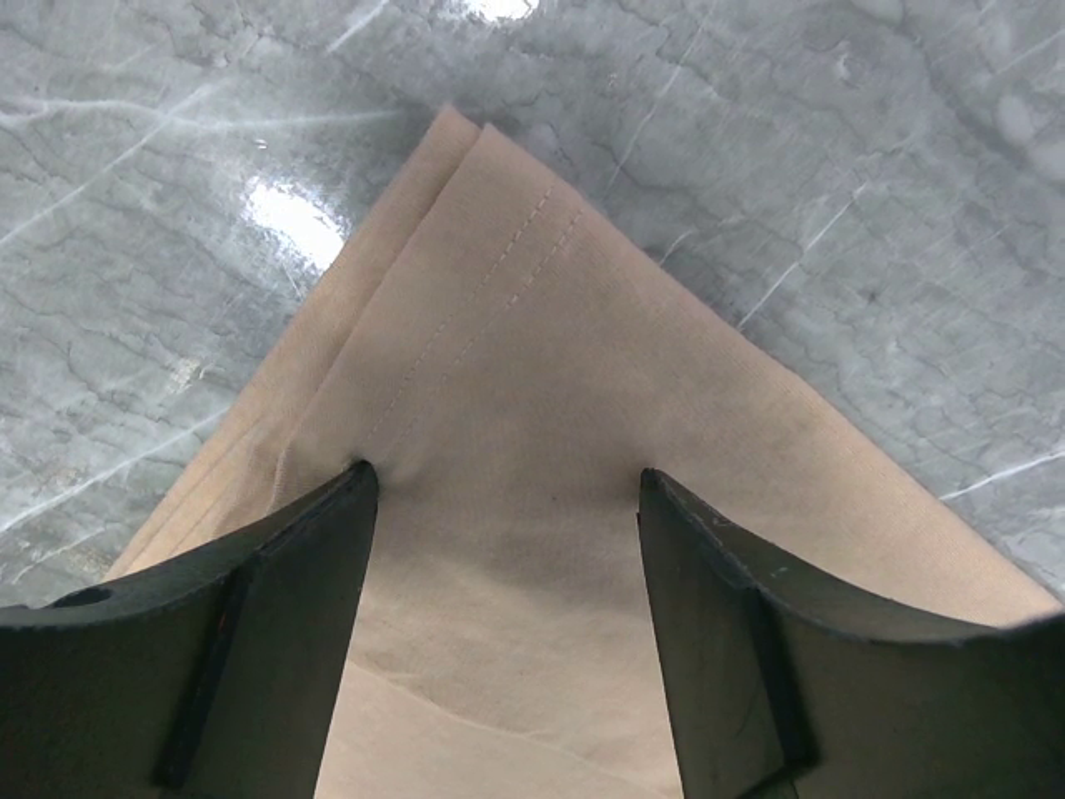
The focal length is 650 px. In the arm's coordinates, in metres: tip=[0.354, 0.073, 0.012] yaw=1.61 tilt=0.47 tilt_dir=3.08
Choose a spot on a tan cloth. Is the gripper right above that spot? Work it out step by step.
Tan cloth: pixel (490, 348)
Going straight down, the gripper lands at: (504, 470)
Offset right in the image ≈ -0.003 m
Offset up in the image ≈ 0.030 m
Image right, in the arm's axes = (cos(yaw), sin(yaw)) = (cos(1.61), sin(1.61)) = (-0.039, 0.999)
Image up, in the arm's axes = (-sin(yaw), cos(yaw)) = (-0.999, -0.039)
Move = offset right × image right + offset up × image up = -0.003 × (-0.039, 0.999) + 0.030 × (-0.999, -0.039) = (-0.030, -0.004) m
Target = tip + move = (0.354, 0.073) + (-0.030, -0.004) = (0.324, 0.069) m
Length of the move = √((-0.030)² + (-0.004)²) = 0.030 m
Lined up (within 0.02 m)? 0.030 ≥ 0.02, so no
